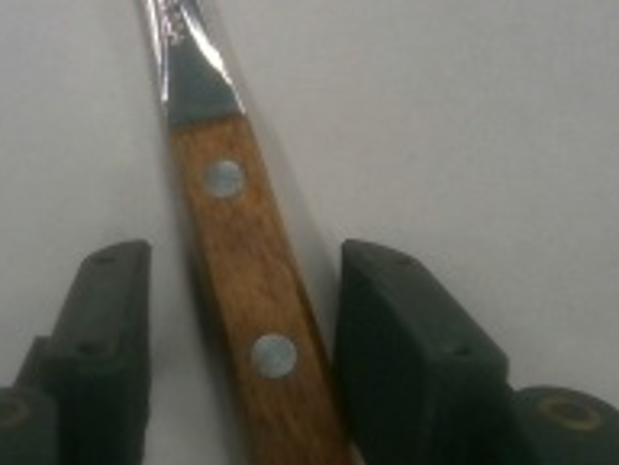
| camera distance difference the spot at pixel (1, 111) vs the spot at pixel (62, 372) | 0.05 metres |
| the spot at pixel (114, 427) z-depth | 0.07 metres |
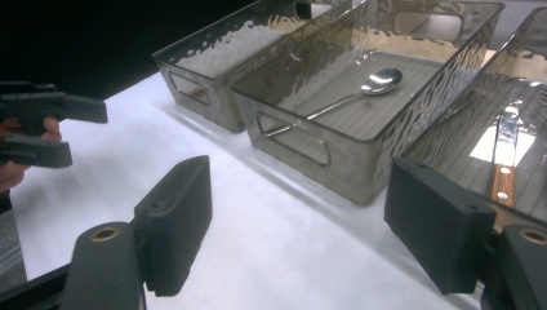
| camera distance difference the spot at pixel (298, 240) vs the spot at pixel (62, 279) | 0.17 metres |
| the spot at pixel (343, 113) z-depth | 0.33 metres |
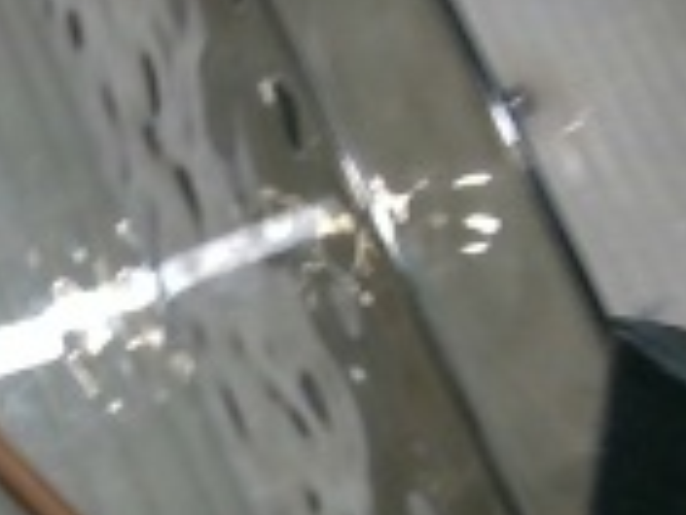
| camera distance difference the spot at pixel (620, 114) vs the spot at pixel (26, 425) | 0.09 metres |
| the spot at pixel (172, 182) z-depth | 0.19 metres |
